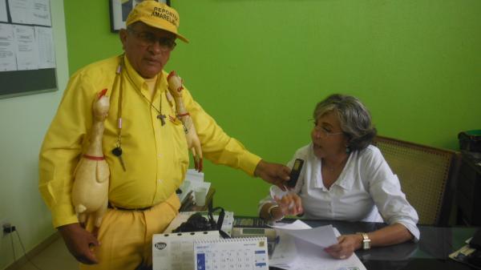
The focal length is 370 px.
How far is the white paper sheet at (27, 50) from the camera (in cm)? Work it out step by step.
Endpoints: (24, 25), (28, 69)
Real size ~ 29.3 cm
Size in pixels = sqrt((28 - 24)**2 + (69 - 25)**2) = 44 px
Distance = focal length * real size / size in pixels = 370 * 29.3 / 44 = 246.4 cm
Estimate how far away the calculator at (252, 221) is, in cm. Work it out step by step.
Endpoints: (233, 221), (267, 223)
Real size ~ 13.4 cm
Size in pixels = sqrt((267 - 233)**2 + (223 - 221)**2) = 34 px
Distance = focal length * real size / size in pixels = 370 * 13.4 / 34 = 145.8 cm
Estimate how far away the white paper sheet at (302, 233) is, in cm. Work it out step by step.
Endpoints: (270, 226), (337, 234)
Real size ~ 22.1 cm
Size in pixels = sqrt((337 - 270)**2 + (234 - 226)**2) = 67 px
Distance = focal length * real size / size in pixels = 370 * 22.1 / 67 = 122.0 cm
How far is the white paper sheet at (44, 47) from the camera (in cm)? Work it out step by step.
Endpoints: (42, 26), (47, 68)
Real size ~ 29.6 cm
Size in pixels = sqrt((47 - 42)**2 + (68 - 26)**2) = 42 px
Distance = focal length * real size / size in pixels = 370 * 29.6 / 42 = 260.8 cm
